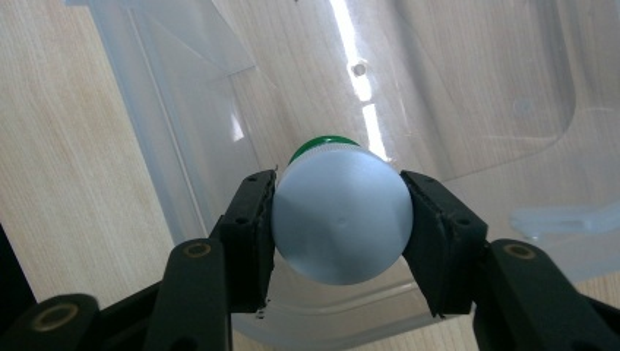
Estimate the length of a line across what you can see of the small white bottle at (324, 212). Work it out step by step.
True span: about 3.8 cm
Edge pixels: (272, 212), (413, 212)
Span in the image = 413 - 272 = 141 px
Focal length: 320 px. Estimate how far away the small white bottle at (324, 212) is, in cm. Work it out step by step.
Depth = focal length * true span / span in the image = 320 * 3.8 / 141 = 8.6 cm
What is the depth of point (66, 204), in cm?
17.9
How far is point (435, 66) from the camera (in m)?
0.17
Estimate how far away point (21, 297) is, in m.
0.19
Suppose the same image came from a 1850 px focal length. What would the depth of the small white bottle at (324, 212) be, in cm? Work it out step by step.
Depth = focal length * true span / span in the image = 1850 * 3.8 / 141 = 49.9 cm
